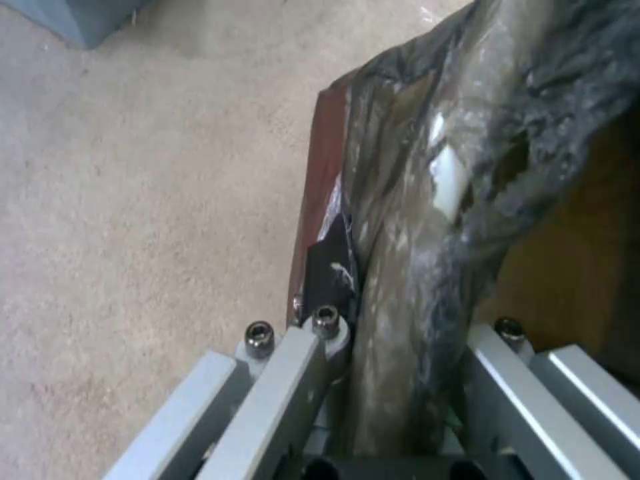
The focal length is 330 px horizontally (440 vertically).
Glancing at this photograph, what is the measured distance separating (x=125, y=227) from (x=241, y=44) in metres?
0.274

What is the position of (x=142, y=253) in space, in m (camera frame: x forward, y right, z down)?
(0.366, -0.199, 0.009)

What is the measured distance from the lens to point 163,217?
0.385 m

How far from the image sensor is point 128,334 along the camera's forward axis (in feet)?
1.083

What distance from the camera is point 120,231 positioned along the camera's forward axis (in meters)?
0.373

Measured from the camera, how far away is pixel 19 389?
0.300 m

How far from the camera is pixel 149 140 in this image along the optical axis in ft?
1.397

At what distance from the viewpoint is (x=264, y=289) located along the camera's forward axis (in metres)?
0.365

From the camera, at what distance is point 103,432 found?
293 mm

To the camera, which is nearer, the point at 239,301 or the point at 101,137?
the point at 239,301

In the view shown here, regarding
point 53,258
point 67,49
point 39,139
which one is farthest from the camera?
point 67,49

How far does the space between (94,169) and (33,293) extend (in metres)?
0.127

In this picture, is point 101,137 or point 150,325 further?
point 101,137

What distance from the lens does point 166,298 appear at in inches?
13.73

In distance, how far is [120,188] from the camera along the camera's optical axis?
0.395 meters

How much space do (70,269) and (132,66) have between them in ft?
0.810

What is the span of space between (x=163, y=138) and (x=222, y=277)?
175 millimetres

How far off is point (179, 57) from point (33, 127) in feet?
0.649

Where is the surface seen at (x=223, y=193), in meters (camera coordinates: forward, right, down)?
(0.406, -0.119, -0.045)

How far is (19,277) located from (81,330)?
0.283 feet

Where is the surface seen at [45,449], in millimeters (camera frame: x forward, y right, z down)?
(285, -240, 136)

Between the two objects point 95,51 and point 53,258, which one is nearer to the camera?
point 53,258

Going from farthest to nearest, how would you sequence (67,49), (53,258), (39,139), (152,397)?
(67,49), (39,139), (53,258), (152,397)
